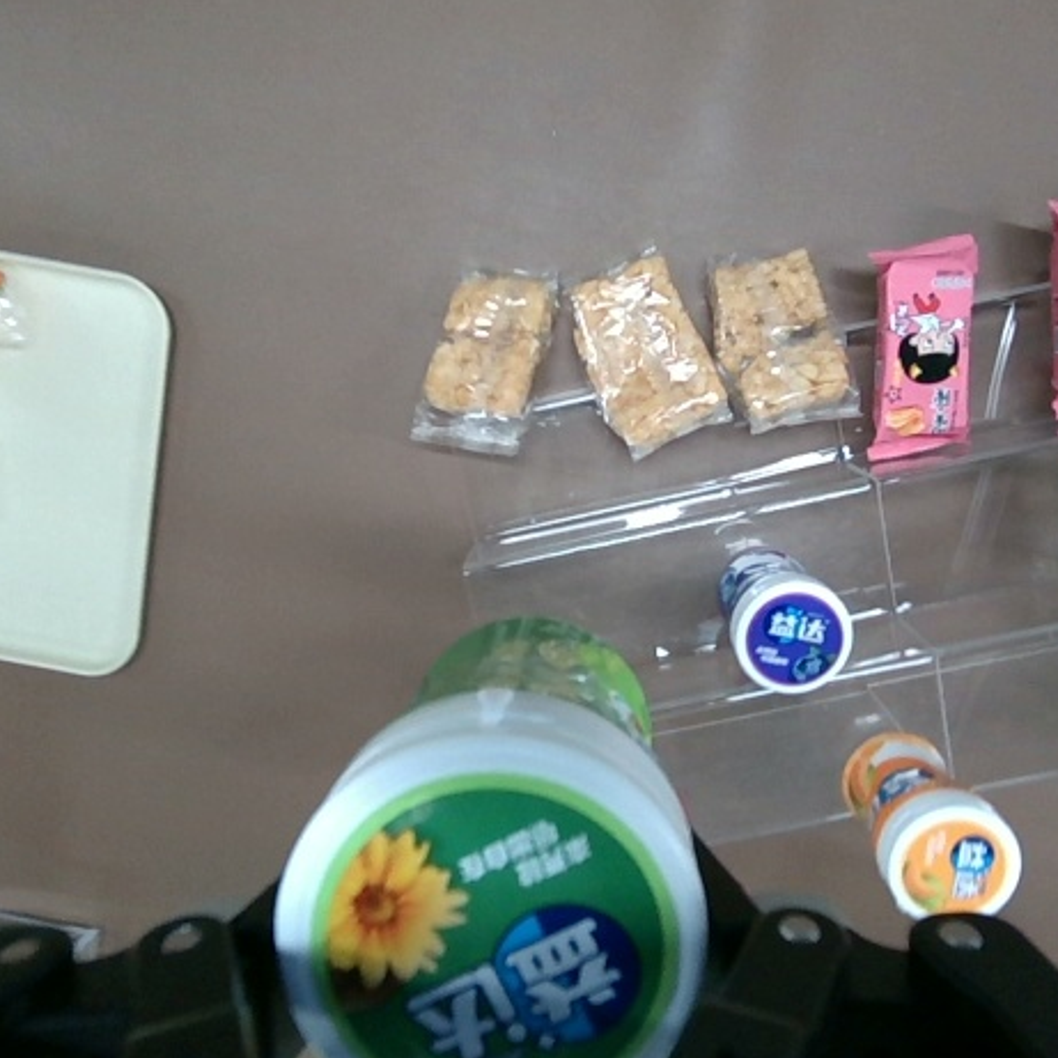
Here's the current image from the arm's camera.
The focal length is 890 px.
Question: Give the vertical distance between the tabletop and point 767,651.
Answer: Roughly 6.7 in.

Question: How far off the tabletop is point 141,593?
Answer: Roughly 0.0 in.

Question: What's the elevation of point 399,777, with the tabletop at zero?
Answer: Roughly 18.5 in.

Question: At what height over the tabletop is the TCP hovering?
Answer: Roughly 16.8 in.

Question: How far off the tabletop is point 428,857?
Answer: Roughly 18.5 in.

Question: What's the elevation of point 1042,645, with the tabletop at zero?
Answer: Roughly 2.6 in.

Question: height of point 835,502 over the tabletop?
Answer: Roughly 0.6 in.

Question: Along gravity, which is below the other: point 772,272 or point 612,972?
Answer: Point 772,272.

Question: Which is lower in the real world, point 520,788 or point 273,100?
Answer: Point 273,100.

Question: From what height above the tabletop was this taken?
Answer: Roughly 22.5 in.

